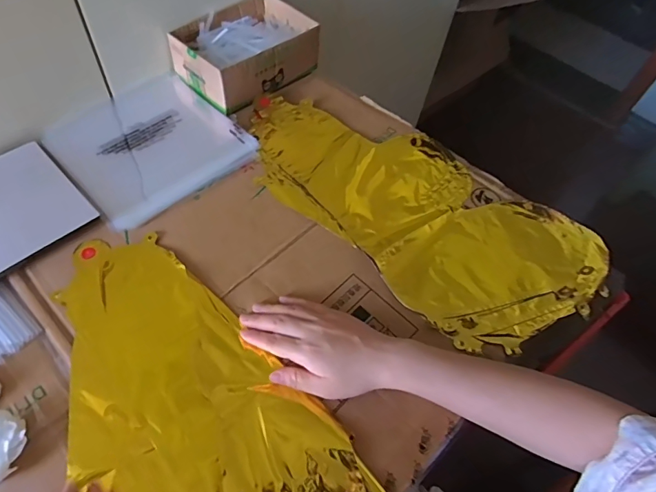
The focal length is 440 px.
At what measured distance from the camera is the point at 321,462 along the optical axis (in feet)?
1.24

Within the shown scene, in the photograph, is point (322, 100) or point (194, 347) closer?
point (194, 347)

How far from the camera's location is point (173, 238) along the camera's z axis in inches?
19.38

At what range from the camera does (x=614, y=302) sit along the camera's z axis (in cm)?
84.4

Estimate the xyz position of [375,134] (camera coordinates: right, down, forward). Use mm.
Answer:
(68, -164, 655)

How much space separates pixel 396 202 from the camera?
557 millimetres

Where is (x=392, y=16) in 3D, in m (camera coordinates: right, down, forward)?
(0.172, -0.631, 1.235)

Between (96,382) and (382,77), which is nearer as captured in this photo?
(96,382)

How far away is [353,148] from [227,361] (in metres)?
0.32

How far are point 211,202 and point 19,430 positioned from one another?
0.989ft

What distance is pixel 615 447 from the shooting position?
0.36m

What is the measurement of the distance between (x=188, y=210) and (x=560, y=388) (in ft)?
1.39

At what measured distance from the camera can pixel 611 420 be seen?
1.237 feet

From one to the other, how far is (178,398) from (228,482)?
8.4 centimetres

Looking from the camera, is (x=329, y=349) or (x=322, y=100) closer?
(x=329, y=349)

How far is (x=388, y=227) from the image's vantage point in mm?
528

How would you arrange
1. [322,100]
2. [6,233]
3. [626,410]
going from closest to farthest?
[626,410]
[6,233]
[322,100]

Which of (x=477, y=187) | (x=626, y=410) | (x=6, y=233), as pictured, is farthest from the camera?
(x=477, y=187)

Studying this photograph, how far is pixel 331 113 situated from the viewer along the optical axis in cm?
65.7

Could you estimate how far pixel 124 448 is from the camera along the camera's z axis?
365mm

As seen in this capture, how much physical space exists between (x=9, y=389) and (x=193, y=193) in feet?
0.93

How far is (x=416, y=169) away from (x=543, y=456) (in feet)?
1.15

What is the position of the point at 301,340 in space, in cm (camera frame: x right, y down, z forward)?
(-2.6, 8.8, 40.6)
